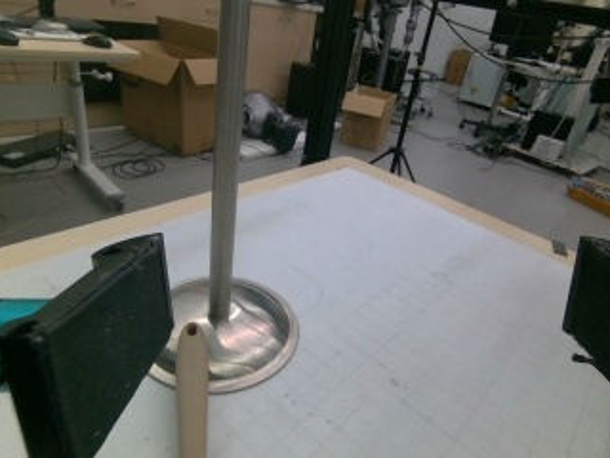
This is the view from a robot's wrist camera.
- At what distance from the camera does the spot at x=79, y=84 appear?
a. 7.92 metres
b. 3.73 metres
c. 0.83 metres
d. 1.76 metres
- d
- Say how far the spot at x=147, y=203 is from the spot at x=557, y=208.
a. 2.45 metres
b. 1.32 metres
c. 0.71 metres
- a
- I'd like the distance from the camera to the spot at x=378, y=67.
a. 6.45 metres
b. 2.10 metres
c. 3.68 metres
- c
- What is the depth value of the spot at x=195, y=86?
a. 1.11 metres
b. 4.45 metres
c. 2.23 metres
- c
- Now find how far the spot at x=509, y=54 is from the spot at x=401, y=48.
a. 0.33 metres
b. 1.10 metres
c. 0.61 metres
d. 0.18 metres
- b
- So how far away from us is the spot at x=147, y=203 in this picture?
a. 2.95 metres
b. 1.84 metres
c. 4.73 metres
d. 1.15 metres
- b
